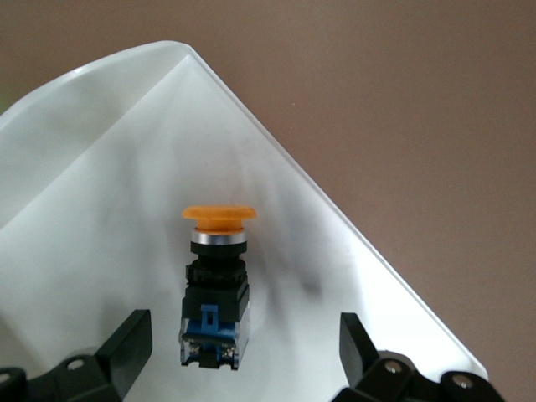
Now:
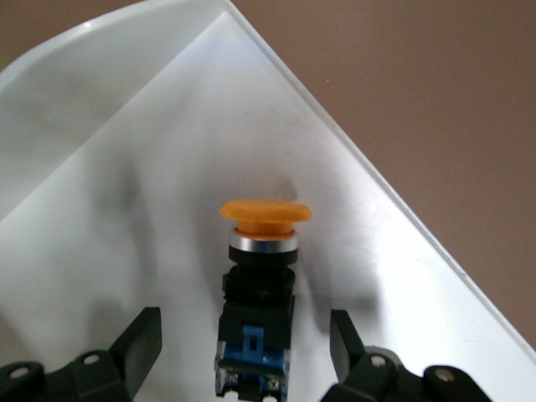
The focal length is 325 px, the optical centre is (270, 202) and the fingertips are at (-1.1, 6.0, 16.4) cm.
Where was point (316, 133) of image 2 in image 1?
[264, 150]
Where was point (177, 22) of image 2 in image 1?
[147, 66]
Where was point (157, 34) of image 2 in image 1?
[130, 77]
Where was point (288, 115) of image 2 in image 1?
[241, 137]
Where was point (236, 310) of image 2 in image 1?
[195, 292]
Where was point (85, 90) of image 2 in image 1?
[72, 124]
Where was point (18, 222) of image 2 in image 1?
[14, 231]
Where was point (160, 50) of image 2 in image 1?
[133, 89]
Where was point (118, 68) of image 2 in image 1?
[99, 104]
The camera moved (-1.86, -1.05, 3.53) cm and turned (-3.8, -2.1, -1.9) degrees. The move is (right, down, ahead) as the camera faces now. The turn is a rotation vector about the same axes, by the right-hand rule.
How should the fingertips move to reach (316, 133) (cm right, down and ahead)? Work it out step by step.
In image 1: (264, 150)
Lens distortion: small
With the camera's turn undone = (264, 150) rotated by (3.8, 2.1, 1.9) degrees = (278, 128)
Disparity in x = 278 - 316 = -38 px
Pixels from centre = 278 - 270 = 8 px
Depth = (focal length * move right - pixels from centre * move ahead) / disparity = (325 * (-1.86) - 8 * 3.53) / (-38) = (-604.5 - 28.24) / (-38) = -632.74 / (-38) = 16.7 cm
Right of the camera = (x - centre x) * depth / focal length = (316 - 270) * 16.7 / 325 = 2.4 cm
Down from the camera = (y - centre y) * depth / focal length = (133 - 202) * 16.7 / 325 = -3.5 cm
From the fingertips = (right, down, depth) - fingertips = (2.4, -3.5, 16.7) - (-1.1, 6.0, 16.4) = (3.5, -9.5, 0.3) cm
Between the fingers? no
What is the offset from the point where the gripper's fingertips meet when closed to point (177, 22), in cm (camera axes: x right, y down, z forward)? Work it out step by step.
In image 1: (147, 66)
Lens distortion: small
With the camera's turn undone = (147, 66) rotated by (3.8, 2.1, 1.9) degrees = (162, 38)
Disparity in y = 38 - 22 = 16 px
Pixels from centre = 38 - 202 = -164 px
Depth = (focal length * move down - pixels from centre * move ahead) / disparity = (325 * (-1.05) - (-164) * 3.53) / 16 = (-341.25 - (-578.92)) / 16 = 237.67 / 16 = 14.9 cm
Right of the camera: about -4.3 cm
Down from the camera: about -8.4 cm
From the fingertips = (right, down, depth) - fingertips = (-4.3, -8.4, 14.9) - (-1.1, 6.0, 16.4) = (-3.2, -14.4, -1.5) cm
Between the fingers? no
